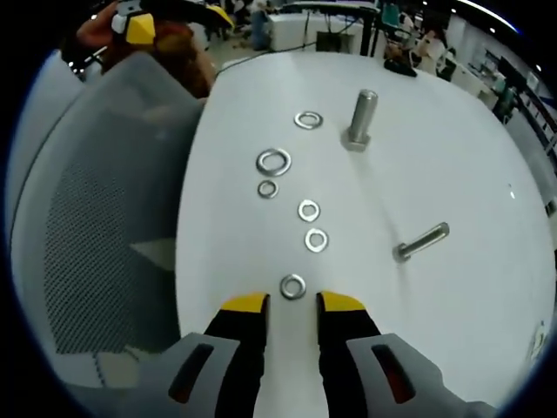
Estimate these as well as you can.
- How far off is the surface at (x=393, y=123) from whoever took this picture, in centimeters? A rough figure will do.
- It's roughly 21 centimeters from the lens.
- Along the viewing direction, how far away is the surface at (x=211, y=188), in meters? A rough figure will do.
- Somewhere near 0.17 meters.
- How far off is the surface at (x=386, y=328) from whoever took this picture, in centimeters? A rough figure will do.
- Roughly 11 centimeters.
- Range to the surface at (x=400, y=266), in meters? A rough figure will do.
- The depth is 0.13 meters.
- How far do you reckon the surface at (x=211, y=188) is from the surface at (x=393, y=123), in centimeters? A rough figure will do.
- It's about 25 centimeters.
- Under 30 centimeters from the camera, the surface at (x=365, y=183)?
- Yes
